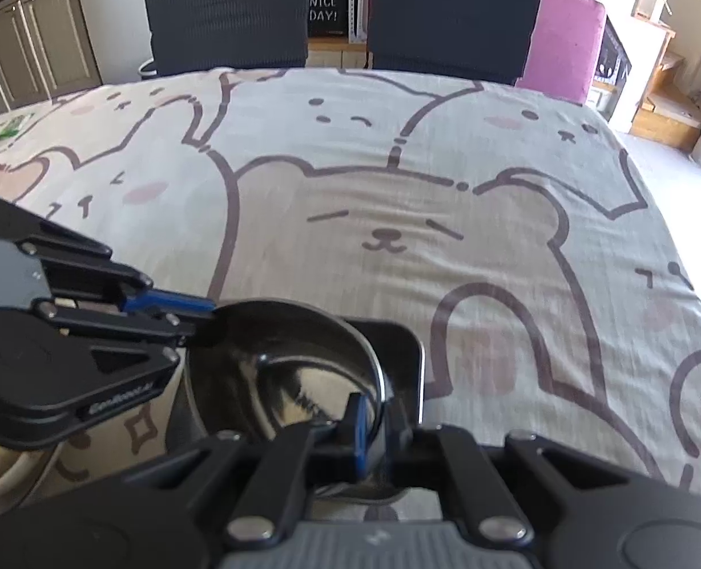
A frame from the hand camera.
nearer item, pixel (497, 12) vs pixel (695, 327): pixel (695, 327)
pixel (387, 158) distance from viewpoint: 0.42 m
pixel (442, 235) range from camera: 0.36 m
